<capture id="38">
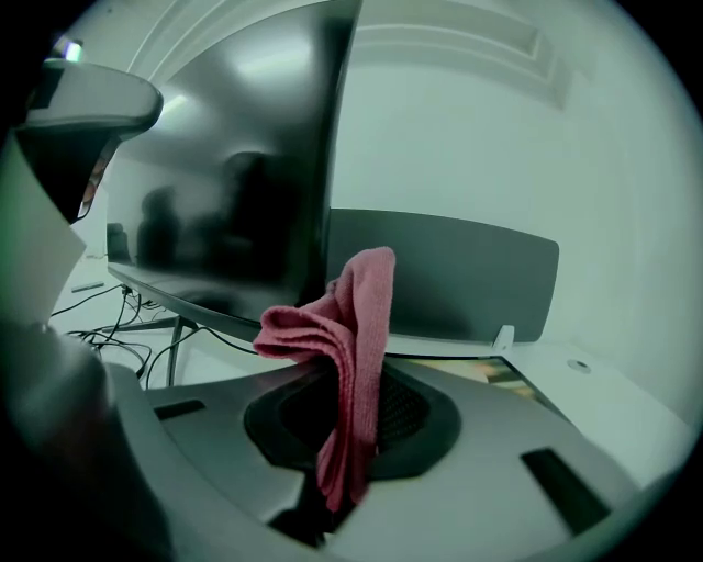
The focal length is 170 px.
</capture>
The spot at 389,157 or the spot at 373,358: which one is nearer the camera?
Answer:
The spot at 373,358
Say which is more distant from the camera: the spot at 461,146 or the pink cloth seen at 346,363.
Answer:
The spot at 461,146
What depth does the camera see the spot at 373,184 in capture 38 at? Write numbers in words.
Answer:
Thirty-six centimetres
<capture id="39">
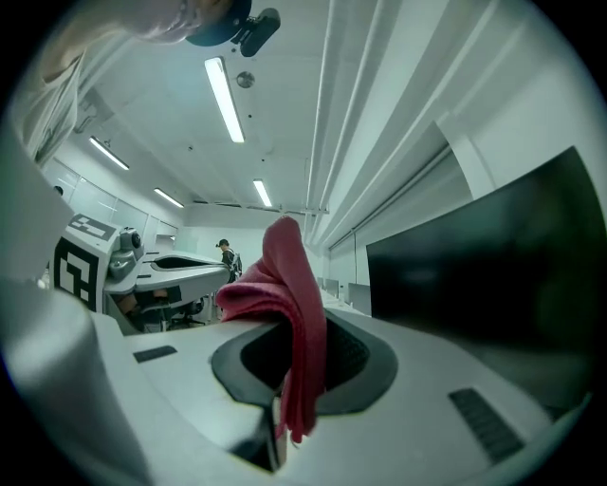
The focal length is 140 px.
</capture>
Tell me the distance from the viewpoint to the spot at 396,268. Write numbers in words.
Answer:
Thirty-eight centimetres
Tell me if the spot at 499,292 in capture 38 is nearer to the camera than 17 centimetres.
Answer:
No
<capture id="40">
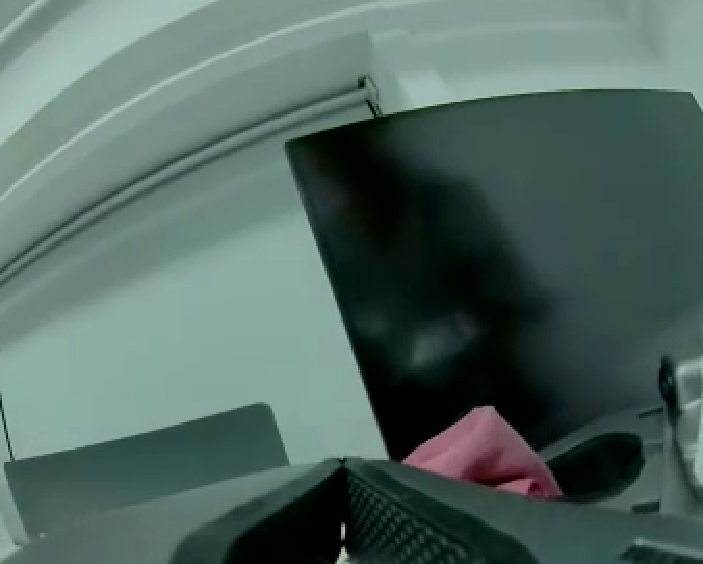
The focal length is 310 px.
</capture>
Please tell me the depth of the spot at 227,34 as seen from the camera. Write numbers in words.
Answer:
Seventy-three centimetres
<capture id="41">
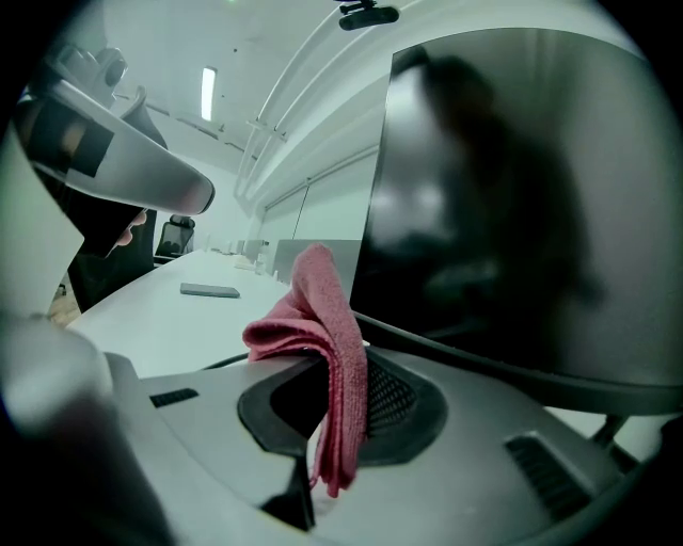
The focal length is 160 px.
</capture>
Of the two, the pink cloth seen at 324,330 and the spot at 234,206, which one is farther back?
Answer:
The spot at 234,206
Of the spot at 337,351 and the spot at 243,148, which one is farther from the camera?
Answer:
The spot at 243,148
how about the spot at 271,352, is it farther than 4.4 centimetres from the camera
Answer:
Yes
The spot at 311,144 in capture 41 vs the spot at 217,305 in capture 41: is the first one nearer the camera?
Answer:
No
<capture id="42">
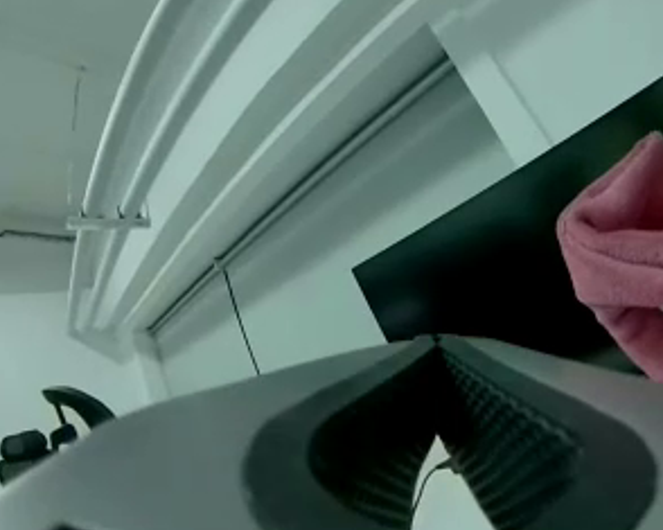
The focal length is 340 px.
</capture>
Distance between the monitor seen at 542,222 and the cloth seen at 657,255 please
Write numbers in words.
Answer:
Thirty-six centimetres
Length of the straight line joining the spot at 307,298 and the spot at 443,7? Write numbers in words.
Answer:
One hundred thirty-one centimetres
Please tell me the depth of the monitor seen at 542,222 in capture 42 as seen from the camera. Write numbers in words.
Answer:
Forty centimetres
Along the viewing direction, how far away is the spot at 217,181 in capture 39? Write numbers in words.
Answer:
Three hundred forty-three centimetres
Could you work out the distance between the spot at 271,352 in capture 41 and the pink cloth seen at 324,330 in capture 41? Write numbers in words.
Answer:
Four centimetres
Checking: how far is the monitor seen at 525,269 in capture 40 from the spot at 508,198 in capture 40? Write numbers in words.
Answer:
Six centimetres
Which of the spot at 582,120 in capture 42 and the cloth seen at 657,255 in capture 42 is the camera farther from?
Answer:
The spot at 582,120 in capture 42
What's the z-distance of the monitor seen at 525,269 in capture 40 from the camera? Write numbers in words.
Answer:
Twenty-four centimetres
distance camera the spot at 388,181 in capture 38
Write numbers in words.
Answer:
Thirty-five centimetres
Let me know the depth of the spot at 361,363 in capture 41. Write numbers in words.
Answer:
Eight centimetres
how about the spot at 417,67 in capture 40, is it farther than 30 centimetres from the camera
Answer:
Yes
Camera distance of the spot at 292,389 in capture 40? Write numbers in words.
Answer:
Seventy-four centimetres
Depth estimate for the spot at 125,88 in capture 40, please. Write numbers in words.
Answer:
Seventy-four centimetres
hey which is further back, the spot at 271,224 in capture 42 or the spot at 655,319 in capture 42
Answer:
The spot at 271,224 in capture 42
